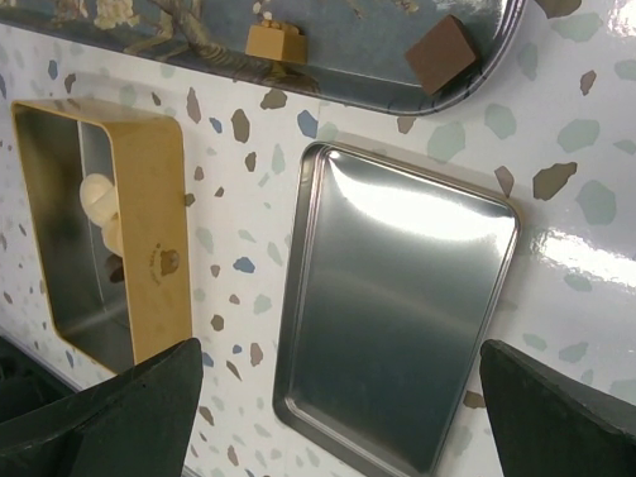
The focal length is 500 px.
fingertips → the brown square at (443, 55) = 12.5 centimetres
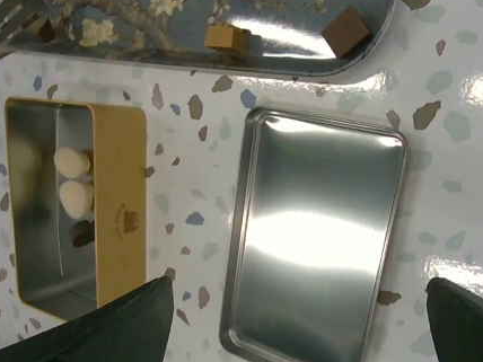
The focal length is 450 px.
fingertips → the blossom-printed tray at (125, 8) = 31.8 centimetres
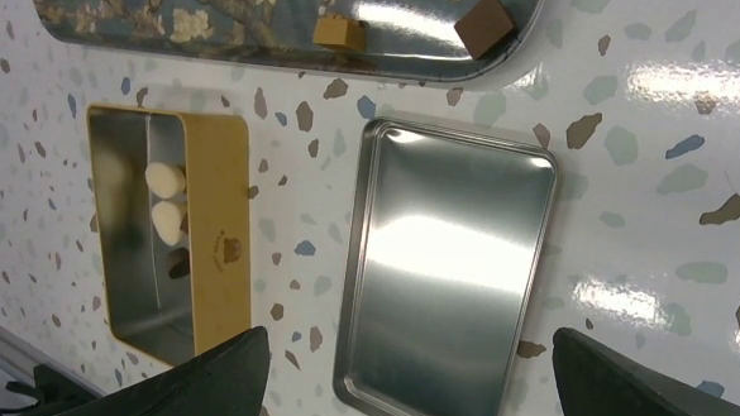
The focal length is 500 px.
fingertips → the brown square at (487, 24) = 16.4 centimetres
